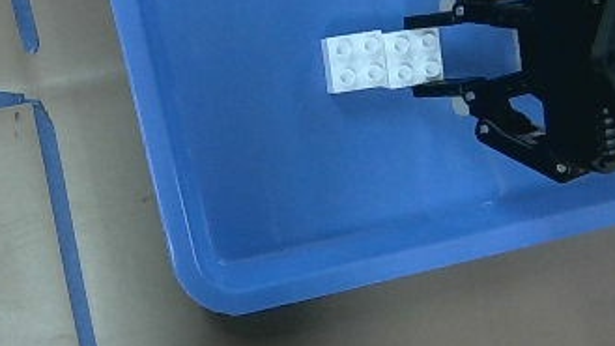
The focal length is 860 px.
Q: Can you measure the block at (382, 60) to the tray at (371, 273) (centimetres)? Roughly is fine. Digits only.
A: 12
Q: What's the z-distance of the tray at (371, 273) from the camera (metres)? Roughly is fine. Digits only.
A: 0.50
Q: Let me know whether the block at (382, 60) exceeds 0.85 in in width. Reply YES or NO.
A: YES
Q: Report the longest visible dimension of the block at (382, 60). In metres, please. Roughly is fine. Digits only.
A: 0.07
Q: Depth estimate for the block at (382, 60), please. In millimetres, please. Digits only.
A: 497
